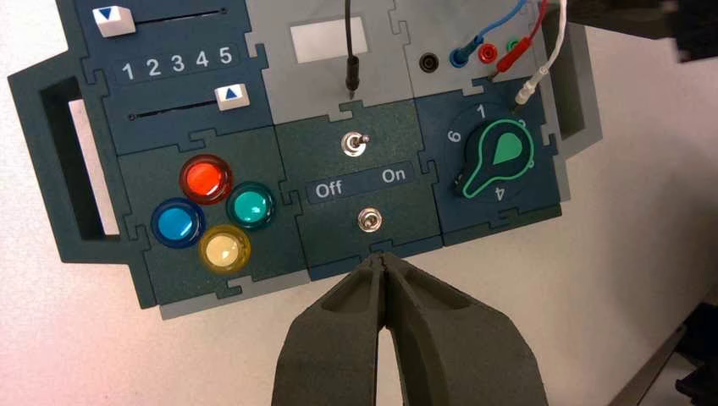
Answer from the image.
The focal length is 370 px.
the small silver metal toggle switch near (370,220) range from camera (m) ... 0.259
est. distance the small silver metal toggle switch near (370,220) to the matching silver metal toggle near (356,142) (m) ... 0.055
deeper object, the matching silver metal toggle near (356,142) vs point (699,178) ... point (699,178)
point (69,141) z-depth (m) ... 0.233
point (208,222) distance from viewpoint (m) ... 0.241
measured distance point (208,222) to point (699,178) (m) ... 0.510
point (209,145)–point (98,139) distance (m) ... 0.066
